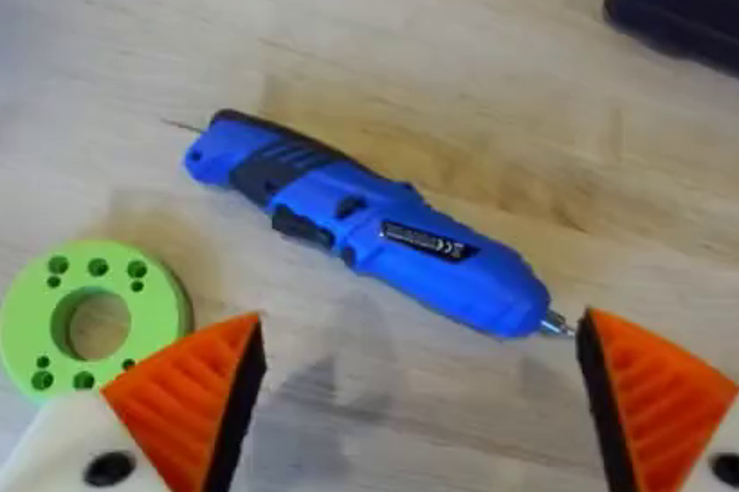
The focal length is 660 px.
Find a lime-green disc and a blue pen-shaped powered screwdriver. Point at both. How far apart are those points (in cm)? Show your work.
Lime-green disc: pixel (87, 267), depth ≈ 33.6 cm
Blue pen-shaped powered screwdriver: pixel (359, 213), depth ≈ 33.8 cm
Gap across the image ≈ 14.1 cm
Depth gap = 33.8 − 33.6 = 0.2 cm
Total distance = √(gap across the image² + depth gap²) = √(14.1² + 0.2²) = 14.1 cm
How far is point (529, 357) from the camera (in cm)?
37.4
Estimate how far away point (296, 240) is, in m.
0.371
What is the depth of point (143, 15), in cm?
38.8
